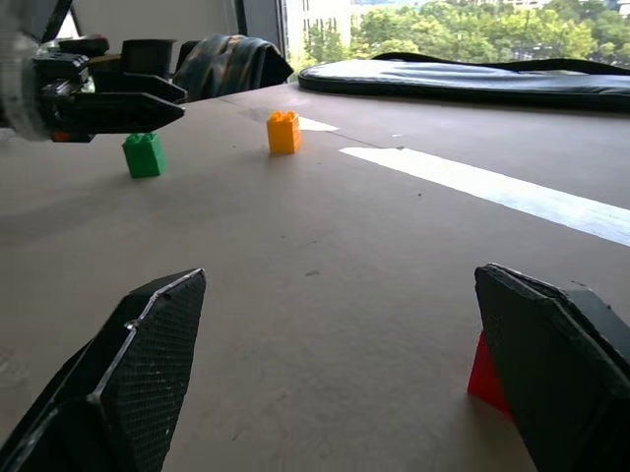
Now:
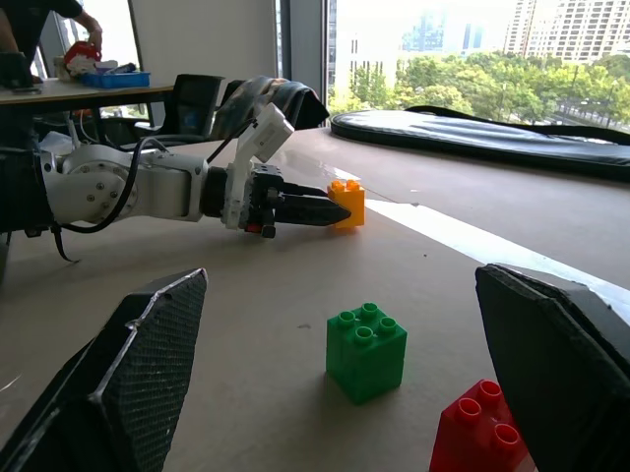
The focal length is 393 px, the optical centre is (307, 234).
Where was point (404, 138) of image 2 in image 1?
[376, 85]
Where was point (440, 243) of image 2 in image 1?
[432, 181]
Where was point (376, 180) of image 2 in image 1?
[356, 129]
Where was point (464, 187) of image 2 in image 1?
[444, 128]
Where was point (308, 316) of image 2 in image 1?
[314, 262]
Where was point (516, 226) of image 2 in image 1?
[503, 160]
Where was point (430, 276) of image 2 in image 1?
[430, 213]
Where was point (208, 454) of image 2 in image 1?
[238, 409]
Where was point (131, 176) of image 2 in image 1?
moved
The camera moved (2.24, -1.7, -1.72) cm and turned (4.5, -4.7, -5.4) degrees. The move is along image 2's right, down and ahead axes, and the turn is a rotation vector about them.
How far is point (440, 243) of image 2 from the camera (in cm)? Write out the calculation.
Same point in image 1: (432, 181)
Lens distortion: small
Without the rotation = (432, 181) rotated by (-4.5, 4.7, 5.4) degrees = (471, 225)
Disparity in x = 471 - 440 = 31 px
Pixels from centre = 471 - 307 = 164 px
Depth = (focal length * move right - pixels from centre * move ahead) / disparity = (393 * 2.24 - 164 * (-1.72)) / 31 = (880.32 - (-282.08)) / 31 = 1162.4 / 31 = 37.5 cm
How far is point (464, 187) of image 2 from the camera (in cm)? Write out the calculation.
Same point in image 1: (444, 128)
Lens distortion: small
Without the rotation = (444, 128) rotated by (-4.5, 4.7, 5.4) degrees = (487, 172)
Disparity in x = 487 - 464 = 23 px
Pixels from centre = 487 - 307 = 180 px
Depth = (focal length * move right - pixels from centre * move ahead) / disparity = (393 * 2.24 - 180 * (-1.72)) / 23 = (880.32 - (-309.6)) / 23 = 1189.92 / 23 = 51.7 cm
